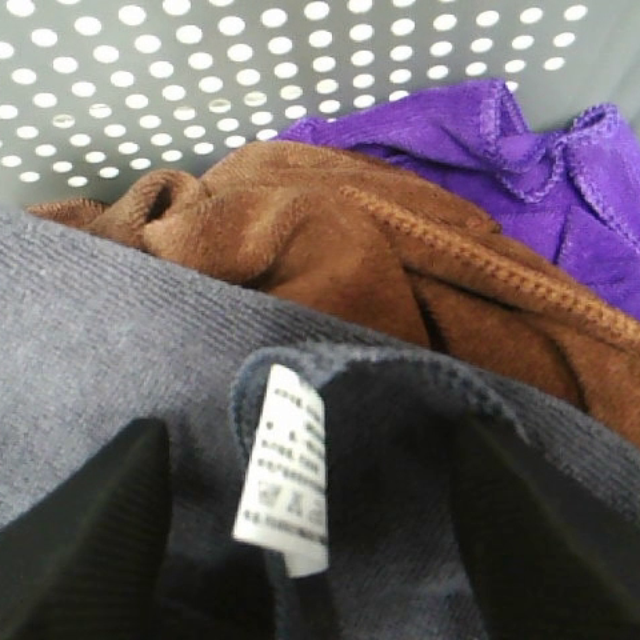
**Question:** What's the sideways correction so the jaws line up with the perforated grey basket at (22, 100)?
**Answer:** left 67 mm

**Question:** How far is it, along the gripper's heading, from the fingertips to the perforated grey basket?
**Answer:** about 64 mm

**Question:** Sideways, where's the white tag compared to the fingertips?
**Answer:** left 4 mm

